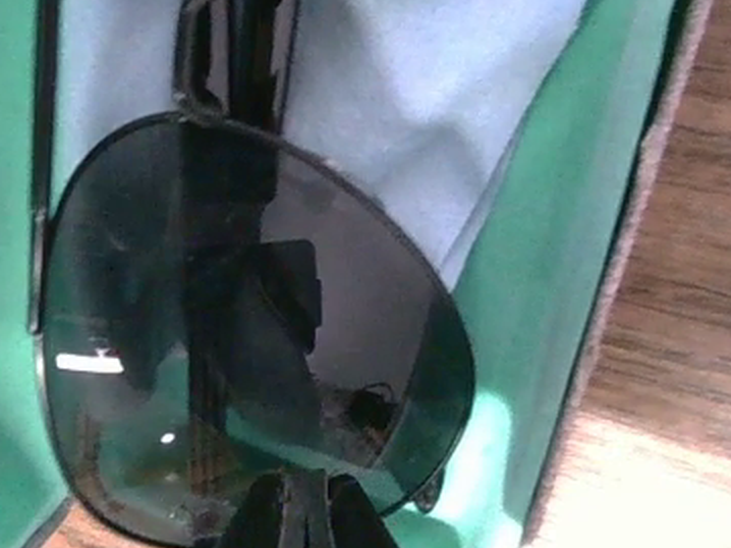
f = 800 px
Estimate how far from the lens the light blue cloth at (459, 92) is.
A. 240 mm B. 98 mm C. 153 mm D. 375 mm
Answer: B. 98 mm
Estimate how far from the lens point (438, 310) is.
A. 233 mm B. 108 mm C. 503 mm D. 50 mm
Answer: B. 108 mm
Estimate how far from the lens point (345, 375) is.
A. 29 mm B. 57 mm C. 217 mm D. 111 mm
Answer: D. 111 mm
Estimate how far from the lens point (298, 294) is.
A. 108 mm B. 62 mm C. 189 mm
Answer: A. 108 mm
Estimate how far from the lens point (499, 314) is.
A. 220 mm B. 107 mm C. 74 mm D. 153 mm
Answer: B. 107 mm
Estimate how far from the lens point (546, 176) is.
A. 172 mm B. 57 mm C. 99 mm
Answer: C. 99 mm
